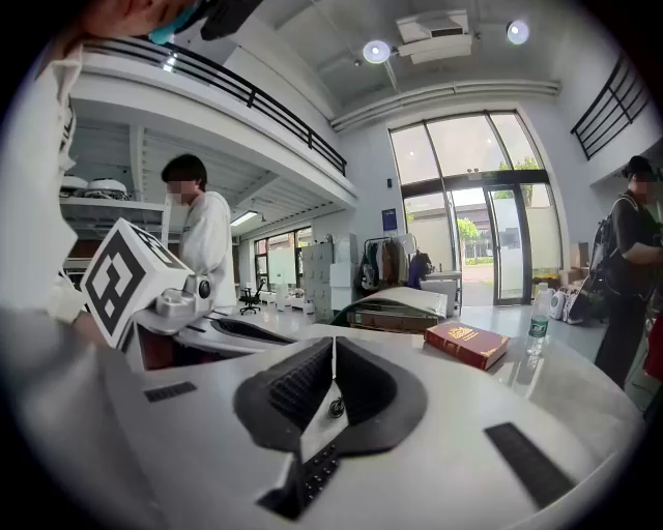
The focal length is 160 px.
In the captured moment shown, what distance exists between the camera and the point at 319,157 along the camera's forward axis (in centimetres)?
232.2

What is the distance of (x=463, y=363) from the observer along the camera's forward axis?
35.0 centimetres

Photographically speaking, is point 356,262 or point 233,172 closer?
point 233,172

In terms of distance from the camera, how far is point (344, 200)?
3.129 meters

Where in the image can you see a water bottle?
(538, 317)

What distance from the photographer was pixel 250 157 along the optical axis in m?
1.545

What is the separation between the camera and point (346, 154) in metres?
3.689

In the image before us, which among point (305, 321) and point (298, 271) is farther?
point (298, 271)

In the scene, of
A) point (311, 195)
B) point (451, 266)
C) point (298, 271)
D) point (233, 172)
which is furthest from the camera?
point (298, 271)

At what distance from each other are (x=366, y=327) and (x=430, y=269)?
153.4 centimetres

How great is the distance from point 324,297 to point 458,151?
4.610 metres

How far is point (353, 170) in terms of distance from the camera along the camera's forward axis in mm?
3597

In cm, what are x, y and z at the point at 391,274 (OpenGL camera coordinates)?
(106.0, -26.4, -273.3)

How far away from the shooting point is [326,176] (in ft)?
8.498

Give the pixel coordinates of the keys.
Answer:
(310,475)

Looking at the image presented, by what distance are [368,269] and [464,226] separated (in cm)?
224.3

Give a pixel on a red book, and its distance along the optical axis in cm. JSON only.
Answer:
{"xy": [467, 343], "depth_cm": 38.0}

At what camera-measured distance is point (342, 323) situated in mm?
2449

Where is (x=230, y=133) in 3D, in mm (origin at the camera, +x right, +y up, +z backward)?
(-1052, 1314, -1174)

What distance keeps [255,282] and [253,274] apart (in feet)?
0.945
